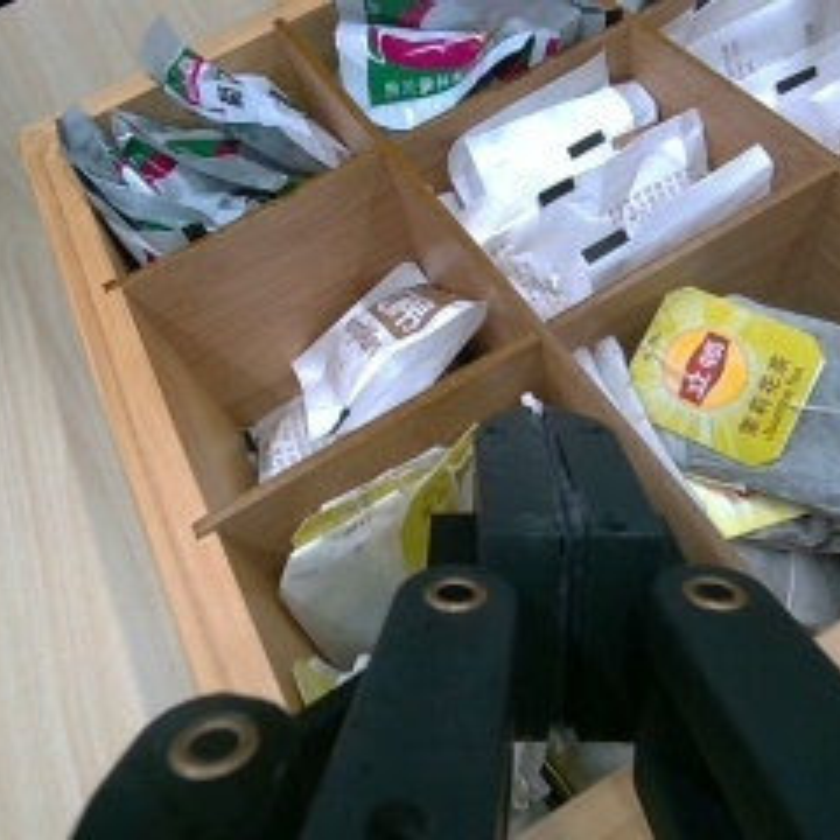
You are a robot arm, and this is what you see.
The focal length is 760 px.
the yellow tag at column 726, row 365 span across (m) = 0.03
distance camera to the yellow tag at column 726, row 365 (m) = 0.14
